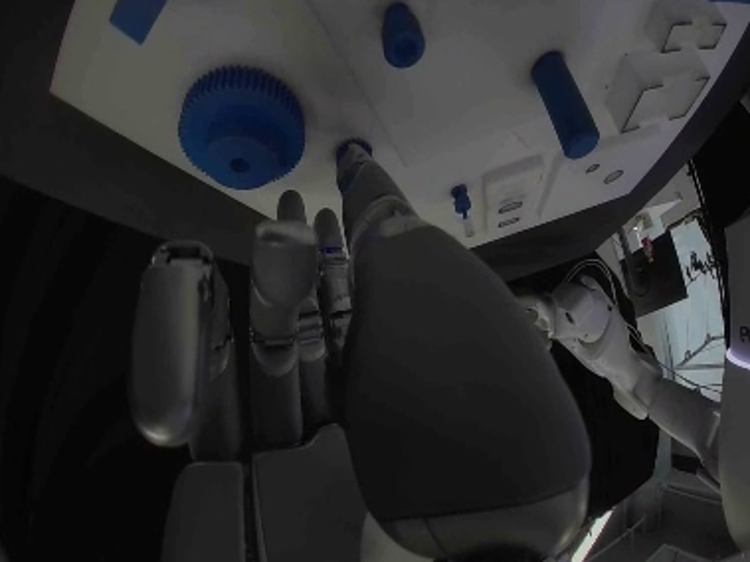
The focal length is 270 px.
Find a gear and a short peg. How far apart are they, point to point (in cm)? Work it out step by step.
Gear: pixel (242, 125), depth ≈ 9.4 cm
Short peg: pixel (402, 34), depth ≈ 6.8 cm
Difference in the image plane ≈ 6.5 cm
Depth difference = 9.4 - 6.8 = 2.6 cm
Total distance = √(difference in the image plane² + depth difference²) = √(6.5² + 2.6²) = 7.0 cm
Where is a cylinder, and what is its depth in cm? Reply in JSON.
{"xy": [564, 103], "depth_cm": 8.5}
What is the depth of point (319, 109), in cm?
11.9
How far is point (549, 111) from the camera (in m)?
0.09
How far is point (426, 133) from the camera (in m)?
0.13
